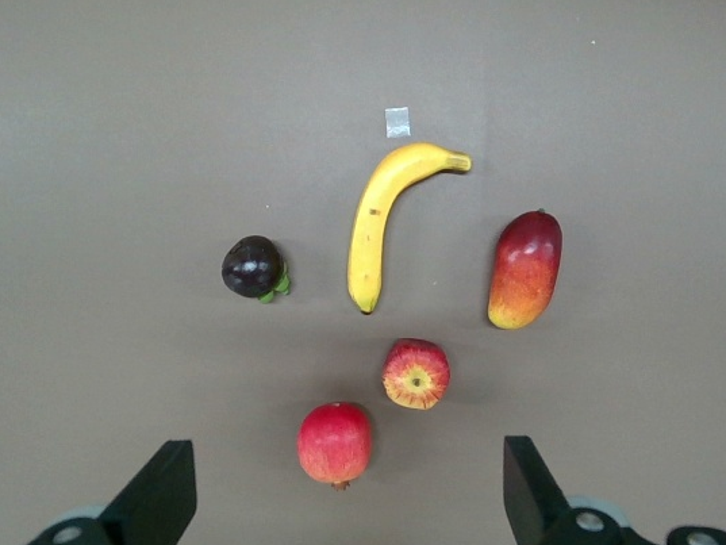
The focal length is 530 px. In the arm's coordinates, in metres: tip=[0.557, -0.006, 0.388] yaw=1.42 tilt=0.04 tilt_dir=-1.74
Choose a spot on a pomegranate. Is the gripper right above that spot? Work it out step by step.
Pomegranate: pixel (337, 445)
Where the gripper would land: (393, 277)
Error right in the picture ≈ -0.055 m
Error up in the picture ≈ -0.154 m
Picture right, in the arm's axes = (cos(yaw), sin(yaw)) = (cos(1.42), sin(1.42)) = (0.150, 0.989)
Picture up, in the arm's axes = (-sin(yaw), cos(yaw)) = (-0.989, 0.150)
Move = error right * picture right + error up * picture up = -0.055 * (0.150, 0.989) + (-0.154) * (-0.989, 0.150) = (0.144, -0.077) m
Target = tip + move = (0.557, -0.006) + (0.144, -0.077) = (0.701, -0.083) m
Distance to move = sqrt(0.144^2 + (-0.077)^2) = 0.163 m
Lined up (within 0.02 m)? 0.163 >= 0.02, so no
